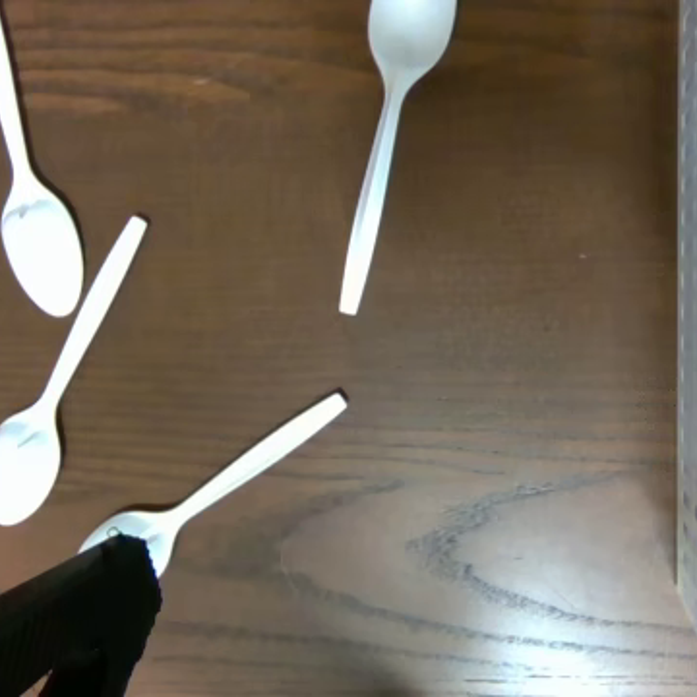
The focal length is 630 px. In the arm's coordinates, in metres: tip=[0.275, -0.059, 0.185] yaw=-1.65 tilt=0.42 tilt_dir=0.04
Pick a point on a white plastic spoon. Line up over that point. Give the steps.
White plastic spoon: pixel (179, 514)
Spot straight below the gripper: (460, 407)
Error right in the picture: about -0.135 m
Error up in the picture: about -0.054 m
Picture right, in the arm's axes = (cos(yaw), sin(yaw)) = (cos(-1.65), sin(-1.65)) = (-0.079, -0.997)
Picture up, in the arm's axes = (-sin(yaw), cos(yaw)) = (0.997, -0.079)
Move = error right * picture right + error up * picture up = -0.135 * (-0.079, -0.997) + (-0.054) * (0.997, -0.079) = (-0.043, 0.139) m
Target = tip + move = (0.275, -0.059) + (-0.043, 0.139) = (0.232, 0.080) m
Length of the move = sqrt((-0.043)^2 + 0.139^2) = 0.145 m
Already lined up (within 0.02 m)? 0.145 >= 0.02, so no
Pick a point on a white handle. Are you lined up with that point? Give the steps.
White handle: pixel (115, 268)
Spot straight below the gripper: (460, 407)
Error right in the picture: about -0.166 m
Error up in the picture: about 0.064 m
Picture right, in the arm's axes = (cos(yaw), sin(yaw)) = (cos(-1.65), sin(-1.65)) = (-0.079, -0.997)
Picture up, in the arm's axes = (-sin(yaw), cos(yaw)) = (0.997, -0.079)
Move = error right * picture right + error up * picture up = -0.166 * (-0.079, -0.997) + 0.064 * (0.997, -0.079) = (0.077, 0.160) m
Target = tip + move = (0.275, -0.059) + (0.077, 0.160) = (0.352, 0.101) m
Length of the move = sqrt(0.077^2 + 0.160^2) = 0.178 m
Lined up (within 0.02 m)? 0.178 >= 0.02, so no
